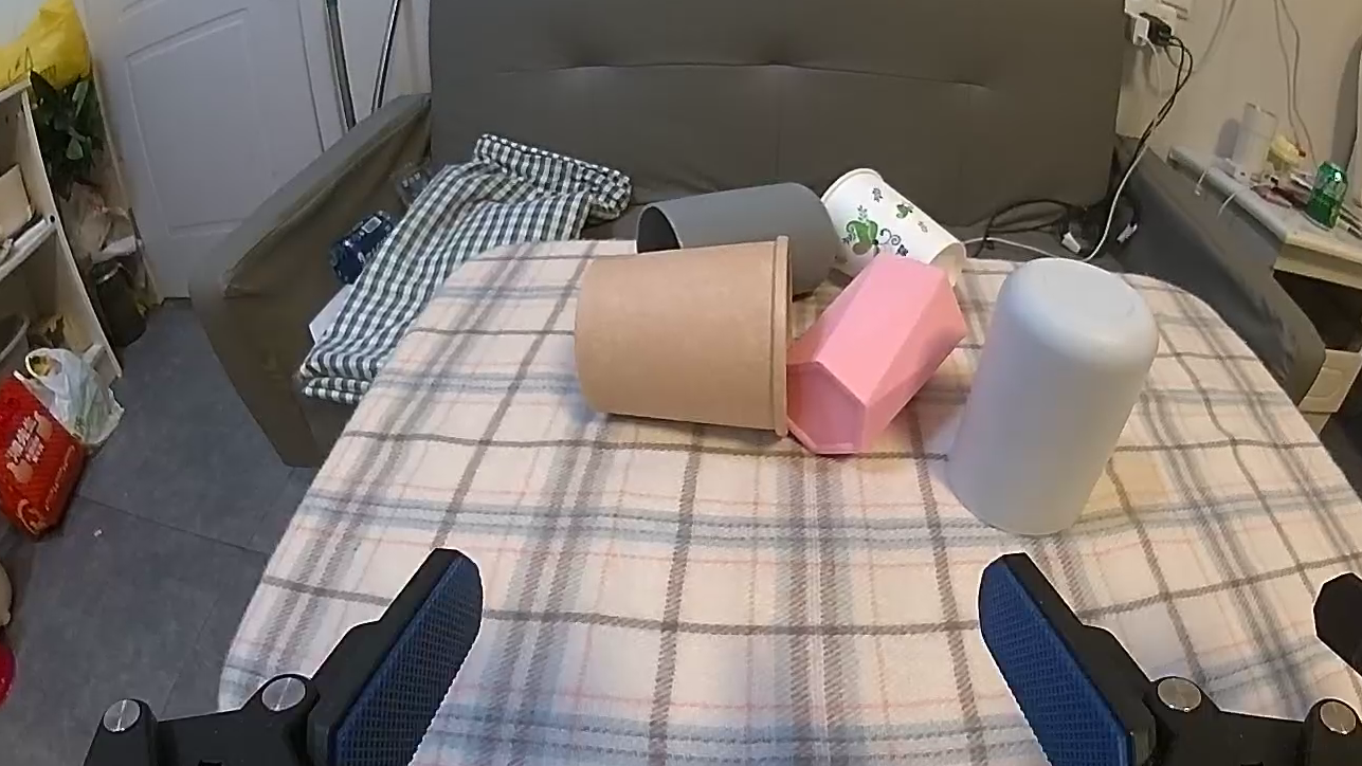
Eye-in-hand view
Seen from in front of a backlit sign showing this photo, does the tan cup at [685, 347] appear to the right or left of the tall pale grey cup at [1055, 397]?
left
To centre the tall pale grey cup at [1055, 397] in a zoomed-in view, which direction should the view window pan, left or right?
right
